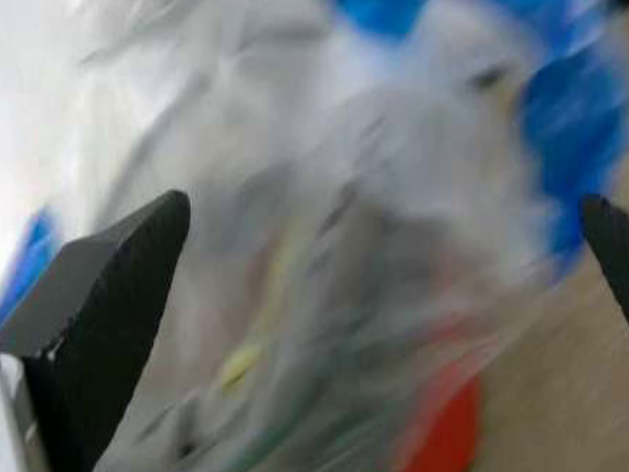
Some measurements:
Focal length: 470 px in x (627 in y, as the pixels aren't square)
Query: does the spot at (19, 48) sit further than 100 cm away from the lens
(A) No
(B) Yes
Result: A
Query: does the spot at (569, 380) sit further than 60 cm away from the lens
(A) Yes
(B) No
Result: B
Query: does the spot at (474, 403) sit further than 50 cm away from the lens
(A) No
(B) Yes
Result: A
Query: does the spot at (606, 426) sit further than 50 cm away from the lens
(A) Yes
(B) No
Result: B
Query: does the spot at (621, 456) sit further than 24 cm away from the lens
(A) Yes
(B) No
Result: A
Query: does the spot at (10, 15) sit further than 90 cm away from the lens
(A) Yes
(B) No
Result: B
